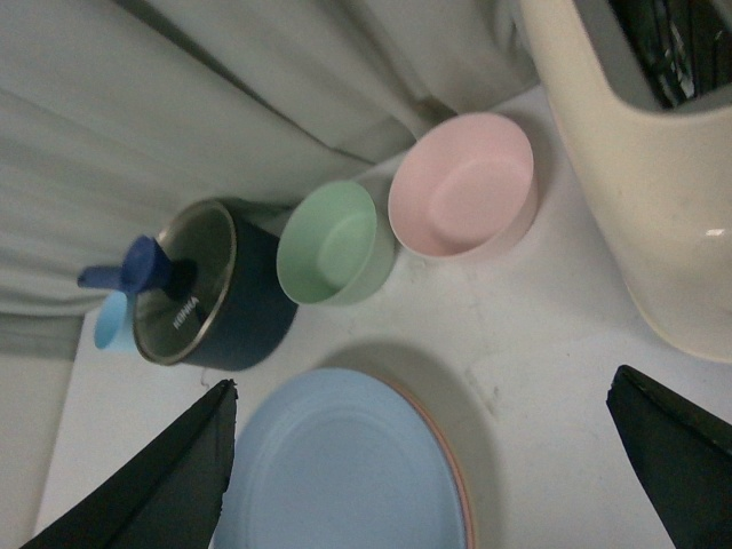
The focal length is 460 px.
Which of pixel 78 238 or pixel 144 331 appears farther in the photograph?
pixel 78 238

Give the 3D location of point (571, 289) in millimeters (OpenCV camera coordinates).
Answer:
(136, 7, 301)

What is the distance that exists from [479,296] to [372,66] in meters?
0.179

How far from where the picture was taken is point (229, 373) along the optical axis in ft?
1.618

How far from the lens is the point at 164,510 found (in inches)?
2.98

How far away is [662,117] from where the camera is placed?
0.141 meters

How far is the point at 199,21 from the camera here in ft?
0.928

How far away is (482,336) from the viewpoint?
33.0cm

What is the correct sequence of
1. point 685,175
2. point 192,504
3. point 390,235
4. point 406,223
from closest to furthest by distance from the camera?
point 192,504, point 685,175, point 406,223, point 390,235

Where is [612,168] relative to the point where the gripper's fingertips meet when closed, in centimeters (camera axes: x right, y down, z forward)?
(7.2, -5.9, 4.7)

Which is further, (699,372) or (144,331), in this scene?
(144,331)

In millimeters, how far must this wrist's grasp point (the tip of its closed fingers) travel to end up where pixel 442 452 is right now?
205

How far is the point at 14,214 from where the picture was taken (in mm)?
432

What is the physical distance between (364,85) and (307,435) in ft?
0.924

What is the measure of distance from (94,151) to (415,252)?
11.02 inches

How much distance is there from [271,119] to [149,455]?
325 millimetres

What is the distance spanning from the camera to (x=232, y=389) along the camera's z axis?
10.0cm

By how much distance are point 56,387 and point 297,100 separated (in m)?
0.667

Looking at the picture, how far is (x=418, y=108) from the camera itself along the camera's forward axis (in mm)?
352

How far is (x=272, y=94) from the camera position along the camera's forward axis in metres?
0.340

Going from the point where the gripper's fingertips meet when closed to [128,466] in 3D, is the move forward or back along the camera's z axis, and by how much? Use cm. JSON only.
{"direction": "back", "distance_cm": 2.3}

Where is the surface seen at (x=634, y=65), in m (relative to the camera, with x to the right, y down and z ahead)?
(0.091, -0.073, 0.154)

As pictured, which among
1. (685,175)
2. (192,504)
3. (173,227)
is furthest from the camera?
(173,227)

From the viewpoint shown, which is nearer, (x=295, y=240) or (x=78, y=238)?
(x=295, y=240)

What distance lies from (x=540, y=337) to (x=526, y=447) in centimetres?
7.1

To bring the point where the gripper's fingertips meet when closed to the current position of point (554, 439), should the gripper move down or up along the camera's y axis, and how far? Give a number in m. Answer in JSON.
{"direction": "down", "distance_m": 0.076}

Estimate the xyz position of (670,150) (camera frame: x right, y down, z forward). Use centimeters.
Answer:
(9.2, -3.9, 13.6)
